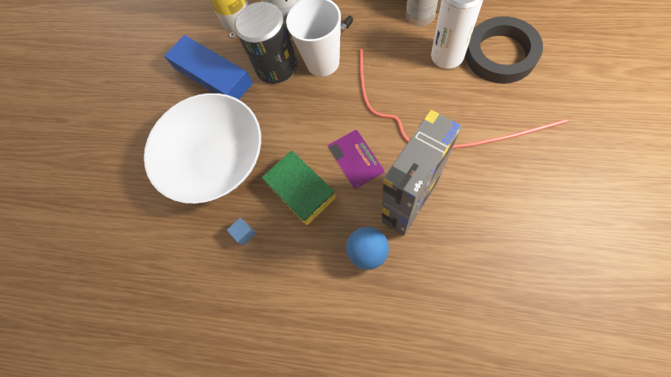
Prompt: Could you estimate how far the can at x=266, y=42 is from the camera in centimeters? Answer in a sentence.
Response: The picture puts the can at x=266, y=42 at a depth of 54.2 cm.

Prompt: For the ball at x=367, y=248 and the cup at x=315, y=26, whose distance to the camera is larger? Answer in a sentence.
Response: Out of the ball at x=367, y=248 and the cup at x=315, y=26, the one further from the camera is the cup.

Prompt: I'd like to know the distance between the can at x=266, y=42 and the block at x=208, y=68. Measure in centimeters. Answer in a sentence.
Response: Measured in 3D, the distance from the can at x=266, y=42 to the block at x=208, y=68 is 13.8 cm.

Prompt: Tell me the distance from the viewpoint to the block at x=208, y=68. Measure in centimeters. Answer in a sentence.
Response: The range from the camera to the block at x=208, y=68 is 62.1 cm.

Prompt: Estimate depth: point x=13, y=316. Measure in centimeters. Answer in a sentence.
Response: Point x=13, y=316 sits 55.2 cm from the camera.

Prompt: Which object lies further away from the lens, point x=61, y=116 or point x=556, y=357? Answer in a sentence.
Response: Of point x=61, y=116 and point x=556, y=357, the more distant from the viewpoint is point x=61, y=116.

